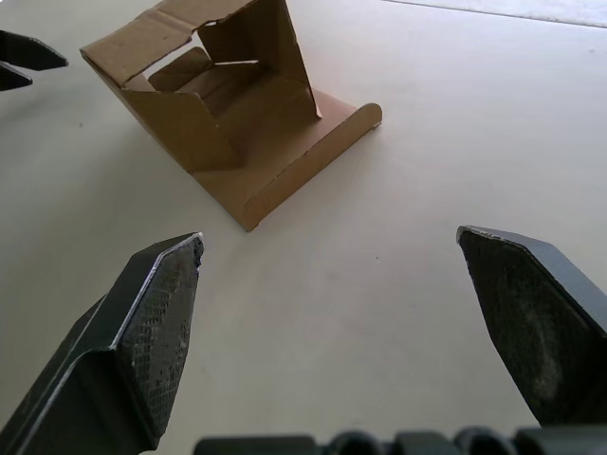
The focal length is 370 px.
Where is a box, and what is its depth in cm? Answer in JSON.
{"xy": [228, 104], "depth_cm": 26.5}
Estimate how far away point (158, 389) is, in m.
0.07
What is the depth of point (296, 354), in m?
0.15
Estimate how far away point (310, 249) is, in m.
0.18
